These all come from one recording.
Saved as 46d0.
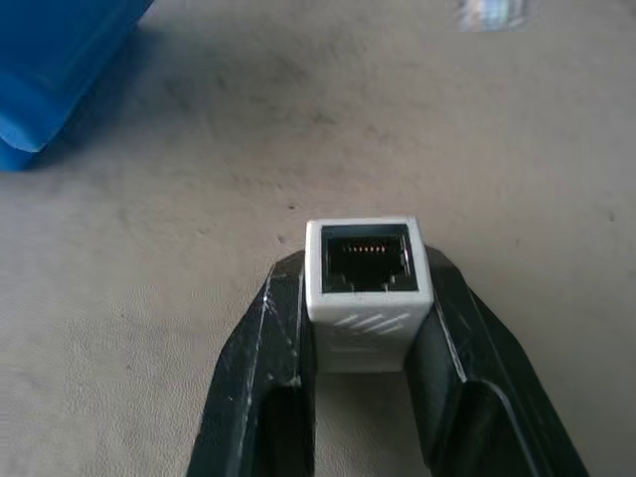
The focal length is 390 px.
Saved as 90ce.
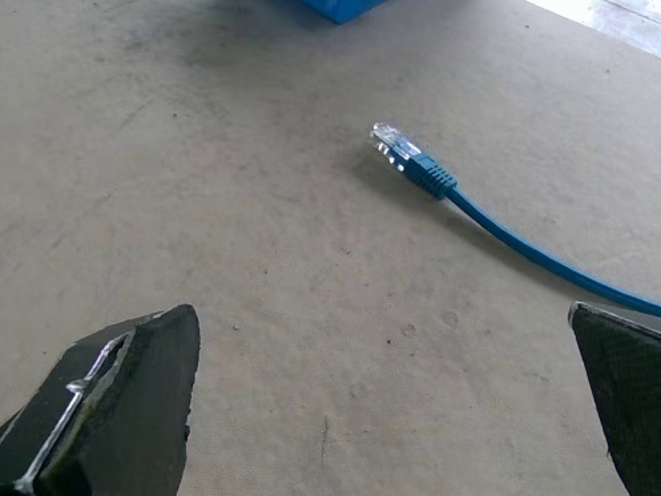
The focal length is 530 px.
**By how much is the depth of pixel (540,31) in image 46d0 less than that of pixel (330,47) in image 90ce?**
77 mm

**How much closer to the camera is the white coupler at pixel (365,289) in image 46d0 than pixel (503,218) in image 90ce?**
132 mm

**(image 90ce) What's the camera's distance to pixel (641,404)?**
78 mm

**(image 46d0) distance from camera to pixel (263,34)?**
169 mm

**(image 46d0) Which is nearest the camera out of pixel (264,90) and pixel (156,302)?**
pixel (156,302)

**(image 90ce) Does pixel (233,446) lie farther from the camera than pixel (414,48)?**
no

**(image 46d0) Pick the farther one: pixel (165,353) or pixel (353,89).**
pixel (353,89)

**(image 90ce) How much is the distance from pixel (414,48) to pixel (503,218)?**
112 mm

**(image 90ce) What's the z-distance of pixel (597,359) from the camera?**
92 mm

